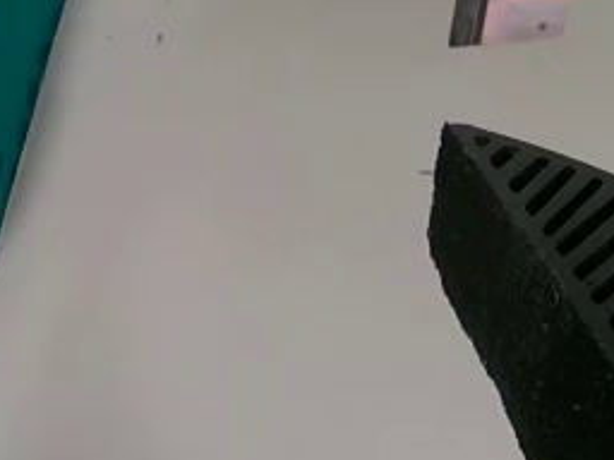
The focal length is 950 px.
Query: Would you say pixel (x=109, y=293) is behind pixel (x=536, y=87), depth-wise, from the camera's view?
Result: Yes
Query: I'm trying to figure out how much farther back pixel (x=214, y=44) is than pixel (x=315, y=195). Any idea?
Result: 8.5 cm
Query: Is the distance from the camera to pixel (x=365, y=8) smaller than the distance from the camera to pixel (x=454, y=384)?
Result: No
